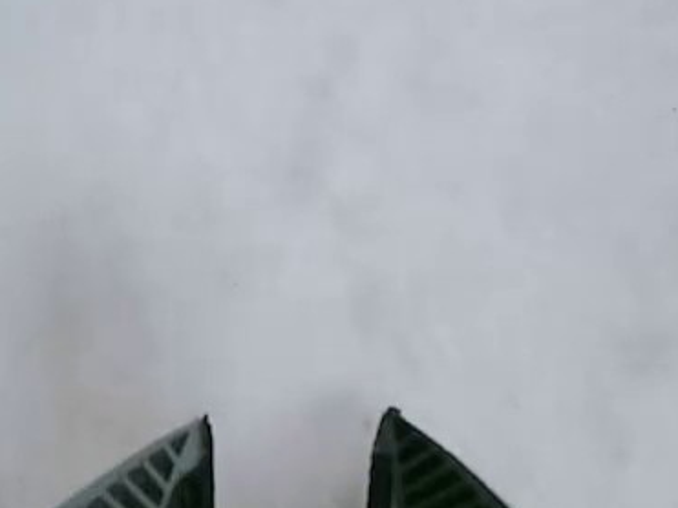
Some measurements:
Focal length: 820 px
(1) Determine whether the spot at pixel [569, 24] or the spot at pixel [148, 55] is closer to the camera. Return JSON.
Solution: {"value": "spot at pixel [569, 24]"}
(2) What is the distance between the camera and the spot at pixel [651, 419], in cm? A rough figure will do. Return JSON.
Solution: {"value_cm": 13}
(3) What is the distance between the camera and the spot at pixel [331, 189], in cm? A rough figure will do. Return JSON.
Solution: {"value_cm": 15}
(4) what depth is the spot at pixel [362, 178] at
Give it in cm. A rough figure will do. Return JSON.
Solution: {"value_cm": 15}
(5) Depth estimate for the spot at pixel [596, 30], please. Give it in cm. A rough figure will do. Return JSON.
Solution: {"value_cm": 14}
